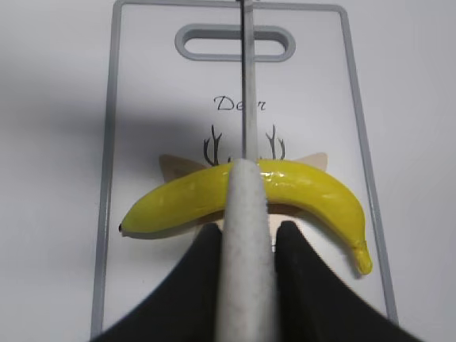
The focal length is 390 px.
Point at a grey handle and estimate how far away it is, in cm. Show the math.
Pixel: (247, 262)
Opposite edges: (220, 269), (273, 269)
Size in the image = 273 - 220 = 53 px
Real size ≈ 1.4 cm
Distance = focal length × real size / size in the image = 390 × 1.4 / 53 = 10.3 cm
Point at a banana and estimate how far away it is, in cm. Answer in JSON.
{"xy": [308, 185], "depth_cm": 27.8}
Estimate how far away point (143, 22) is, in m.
0.354
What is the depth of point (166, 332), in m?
0.067
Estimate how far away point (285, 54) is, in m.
0.350
